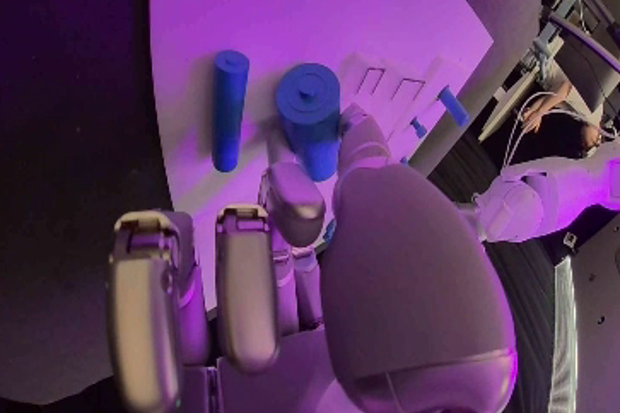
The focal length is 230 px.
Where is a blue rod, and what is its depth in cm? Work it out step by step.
Location: (229, 108)
Edge pixels: (226, 171), (232, 52)
Size in pixels = √((232 − 226)² + (171 − 52)²) = 119 px
Actual size ≈ 4.8 cm
Distance = focal length × actual size / size in pixels = 230 × 4.8 / 119 = 9.3 cm
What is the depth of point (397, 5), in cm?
12.3
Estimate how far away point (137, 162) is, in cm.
9.0
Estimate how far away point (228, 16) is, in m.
0.074
